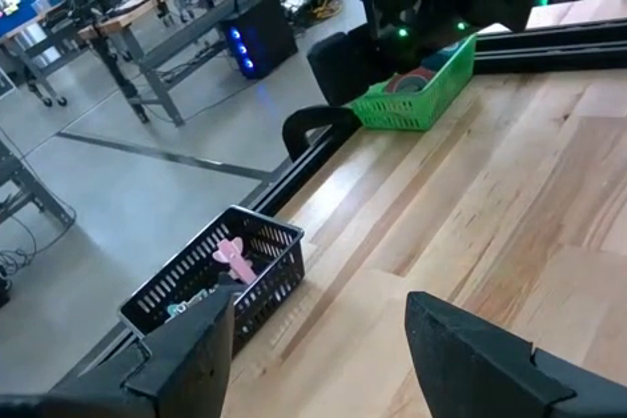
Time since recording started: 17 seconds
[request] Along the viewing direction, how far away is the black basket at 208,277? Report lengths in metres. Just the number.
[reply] 0.434
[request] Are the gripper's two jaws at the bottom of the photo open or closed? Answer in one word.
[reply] Open
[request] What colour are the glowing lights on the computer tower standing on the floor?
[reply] Blue
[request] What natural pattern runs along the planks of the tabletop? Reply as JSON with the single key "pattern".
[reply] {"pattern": "wood grain"}
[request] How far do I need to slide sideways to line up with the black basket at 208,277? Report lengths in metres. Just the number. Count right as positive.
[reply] -0.086
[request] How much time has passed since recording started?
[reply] 17 seconds
